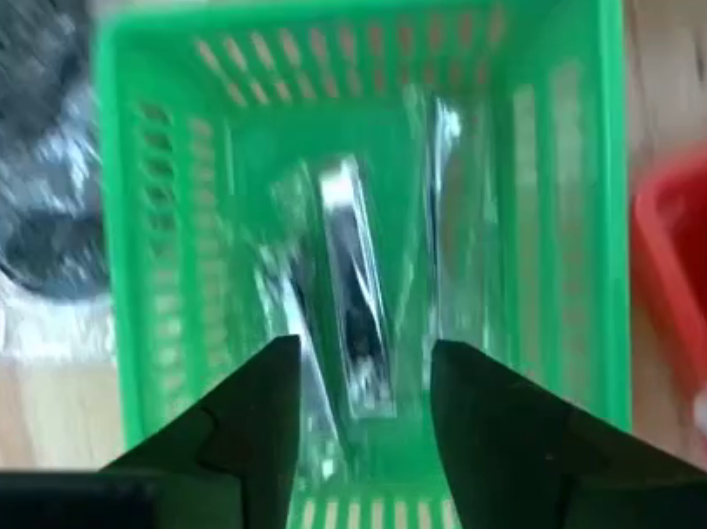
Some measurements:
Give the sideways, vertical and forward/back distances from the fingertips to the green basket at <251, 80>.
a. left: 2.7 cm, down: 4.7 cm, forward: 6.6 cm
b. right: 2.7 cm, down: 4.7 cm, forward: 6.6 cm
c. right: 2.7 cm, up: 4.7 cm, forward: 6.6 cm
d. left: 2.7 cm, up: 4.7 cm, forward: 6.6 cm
d
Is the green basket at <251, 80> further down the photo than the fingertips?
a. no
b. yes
a
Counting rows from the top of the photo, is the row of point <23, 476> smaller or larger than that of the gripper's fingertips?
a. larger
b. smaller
a
